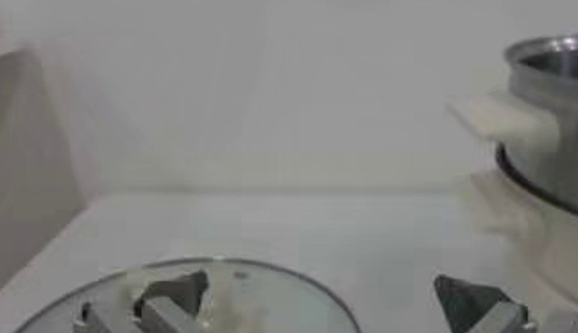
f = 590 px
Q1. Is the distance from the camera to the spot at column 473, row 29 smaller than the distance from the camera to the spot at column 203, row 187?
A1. Yes.

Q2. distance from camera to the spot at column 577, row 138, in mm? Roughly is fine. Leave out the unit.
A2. 320

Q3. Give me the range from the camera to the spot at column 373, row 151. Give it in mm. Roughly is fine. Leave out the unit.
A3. 726

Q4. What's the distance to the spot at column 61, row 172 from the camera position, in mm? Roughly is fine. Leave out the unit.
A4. 783

